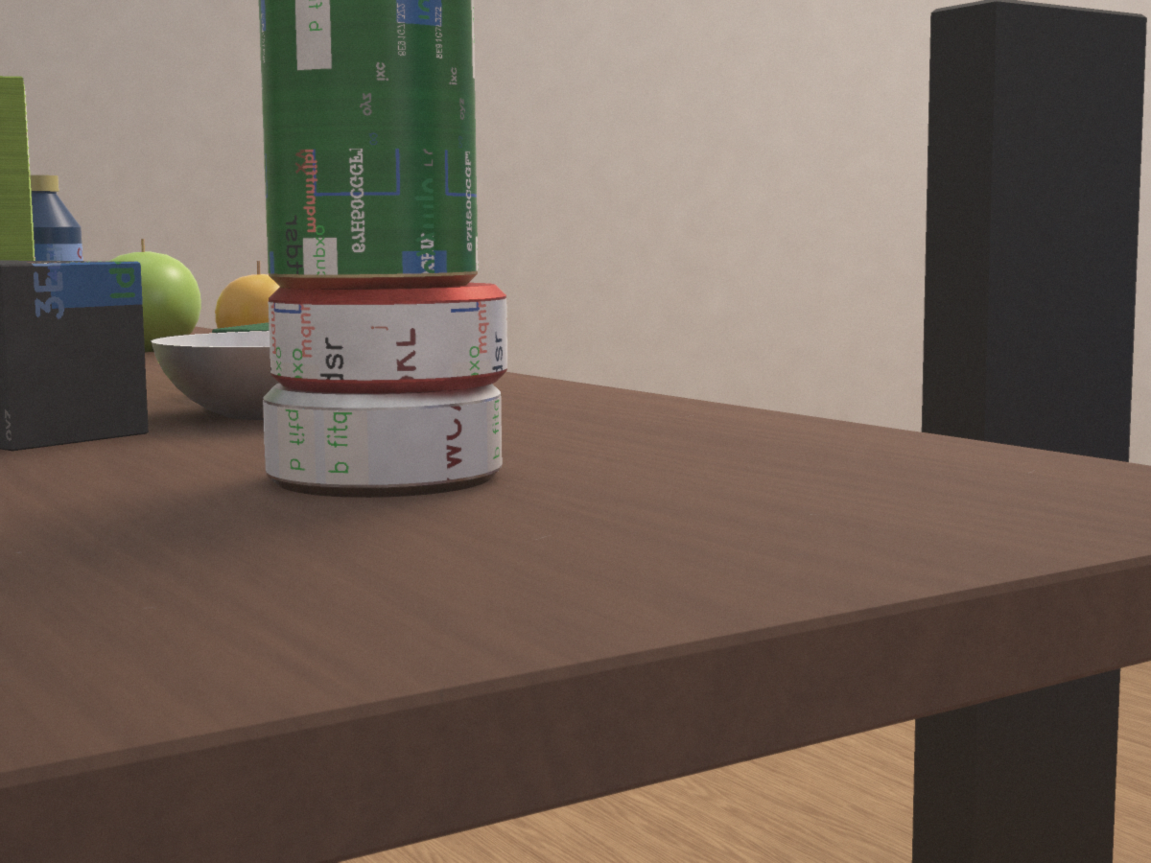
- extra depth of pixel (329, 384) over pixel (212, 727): 233 millimeters.
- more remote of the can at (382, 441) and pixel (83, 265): Pixel (83, 265).
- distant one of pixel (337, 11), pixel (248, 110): Pixel (248, 110).
